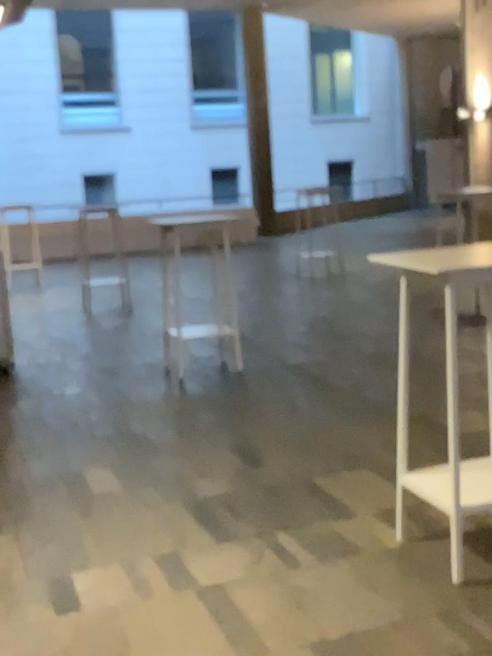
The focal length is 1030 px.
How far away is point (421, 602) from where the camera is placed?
3636 millimetres

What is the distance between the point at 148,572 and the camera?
4051 mm

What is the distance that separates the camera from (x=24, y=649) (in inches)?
138

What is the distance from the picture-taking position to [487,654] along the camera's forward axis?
3.21 meters

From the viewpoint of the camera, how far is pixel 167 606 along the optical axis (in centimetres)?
374

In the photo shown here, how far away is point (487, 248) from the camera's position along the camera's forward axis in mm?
3941
